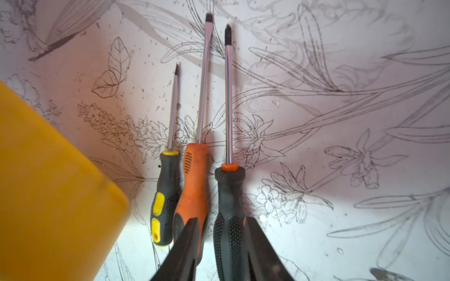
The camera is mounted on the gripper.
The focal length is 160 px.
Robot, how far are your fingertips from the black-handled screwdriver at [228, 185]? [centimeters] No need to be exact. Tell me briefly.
Approximately 3 centimetres.

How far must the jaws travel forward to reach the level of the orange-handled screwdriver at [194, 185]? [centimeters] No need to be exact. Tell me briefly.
Estimated 4 centimetres.

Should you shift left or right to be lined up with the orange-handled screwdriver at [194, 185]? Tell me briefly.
Left, I think.

